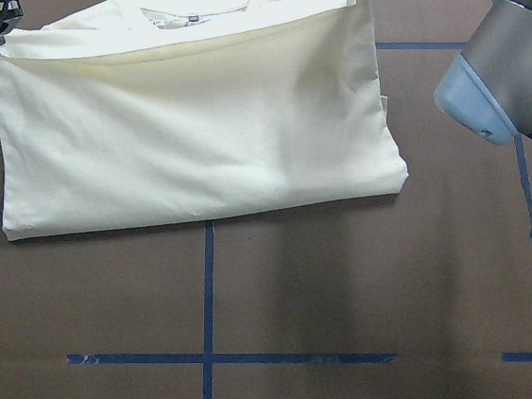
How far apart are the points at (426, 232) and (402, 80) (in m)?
0.204
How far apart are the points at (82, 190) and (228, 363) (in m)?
0.264
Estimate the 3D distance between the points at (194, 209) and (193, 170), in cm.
4.9
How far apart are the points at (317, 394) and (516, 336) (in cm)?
24.2
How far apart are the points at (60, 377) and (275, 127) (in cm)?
39.1
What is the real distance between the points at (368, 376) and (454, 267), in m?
0.167
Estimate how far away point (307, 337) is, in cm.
76.3
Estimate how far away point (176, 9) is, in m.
0.912
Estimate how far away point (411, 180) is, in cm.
82.9
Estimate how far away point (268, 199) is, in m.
0.800
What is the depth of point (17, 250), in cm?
79.5
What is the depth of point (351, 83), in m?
0.851
